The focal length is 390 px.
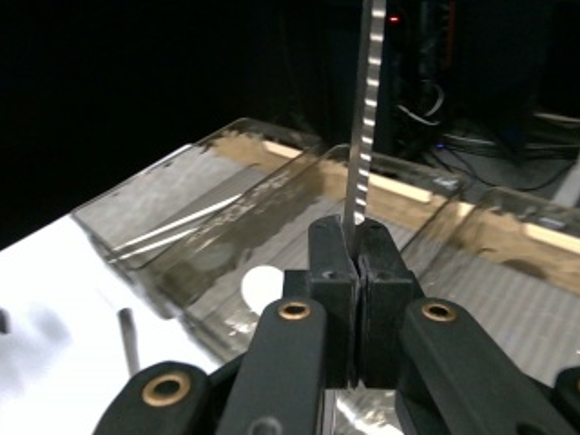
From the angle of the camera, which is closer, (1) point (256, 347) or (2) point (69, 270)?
(1) point (256, 347)

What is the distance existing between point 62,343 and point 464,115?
5.831ft

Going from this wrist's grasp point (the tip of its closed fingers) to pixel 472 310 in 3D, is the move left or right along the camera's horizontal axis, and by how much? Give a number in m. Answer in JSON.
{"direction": "right", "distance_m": 0.147}

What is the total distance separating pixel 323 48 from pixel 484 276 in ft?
4.159

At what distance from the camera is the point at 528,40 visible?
1.209 metres

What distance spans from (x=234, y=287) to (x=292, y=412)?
14.55 inches

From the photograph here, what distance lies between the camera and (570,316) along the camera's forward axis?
32.1cm

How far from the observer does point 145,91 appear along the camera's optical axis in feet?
3.396

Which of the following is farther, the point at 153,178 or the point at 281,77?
the point at 281,77

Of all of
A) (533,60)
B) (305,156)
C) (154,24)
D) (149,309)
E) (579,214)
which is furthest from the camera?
(533,60)

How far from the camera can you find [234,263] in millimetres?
425

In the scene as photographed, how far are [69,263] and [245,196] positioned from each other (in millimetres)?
254

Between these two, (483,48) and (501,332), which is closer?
(501,332)

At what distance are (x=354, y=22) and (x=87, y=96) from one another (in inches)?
34.24

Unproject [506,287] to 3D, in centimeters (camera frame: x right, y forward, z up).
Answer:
(20.0, 35.4, -6.4)

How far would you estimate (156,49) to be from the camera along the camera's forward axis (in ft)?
3.429

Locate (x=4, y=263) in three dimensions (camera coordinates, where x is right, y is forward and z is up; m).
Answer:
(-0.369, 0.517, -0.060)

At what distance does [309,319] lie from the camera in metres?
0.068

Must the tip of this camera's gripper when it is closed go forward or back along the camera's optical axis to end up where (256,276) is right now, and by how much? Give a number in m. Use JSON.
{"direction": "forward", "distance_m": 0.273}

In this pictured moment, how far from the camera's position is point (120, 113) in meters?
0.986

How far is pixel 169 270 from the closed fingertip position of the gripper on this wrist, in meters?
0.295

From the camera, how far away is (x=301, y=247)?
0.441m

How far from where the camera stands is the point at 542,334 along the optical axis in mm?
313

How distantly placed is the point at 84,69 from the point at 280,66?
0.771 metres

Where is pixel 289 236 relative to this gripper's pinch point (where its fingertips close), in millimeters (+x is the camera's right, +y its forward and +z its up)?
(-14, 342, -13)

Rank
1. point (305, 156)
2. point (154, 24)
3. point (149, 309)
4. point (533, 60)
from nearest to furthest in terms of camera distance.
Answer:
point (149, 309)
point (305, 156)
point (154, 24)
point (533, 60)

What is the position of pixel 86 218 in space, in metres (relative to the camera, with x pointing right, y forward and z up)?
(-0.232, 0.455, -0.001)
